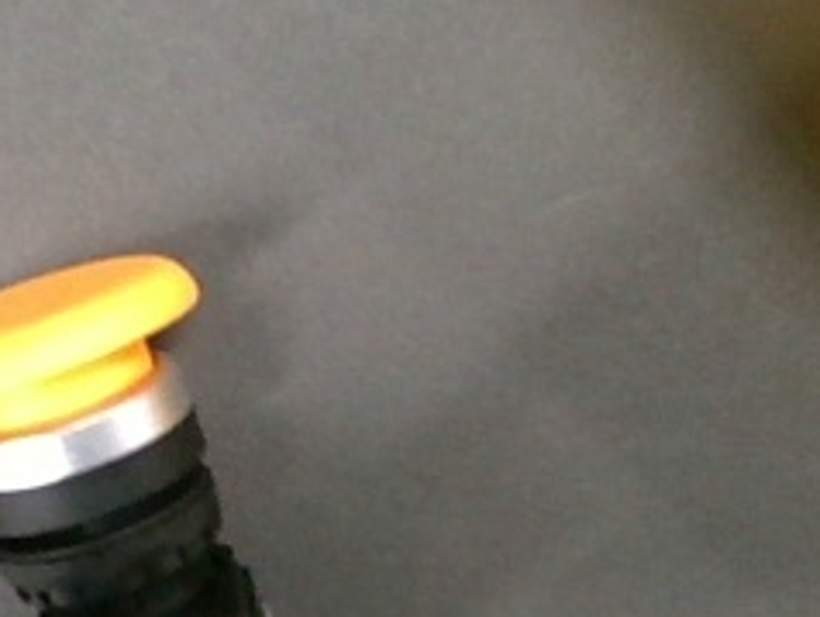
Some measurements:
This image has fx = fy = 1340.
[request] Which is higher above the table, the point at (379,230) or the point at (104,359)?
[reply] It's the point at (104,359).
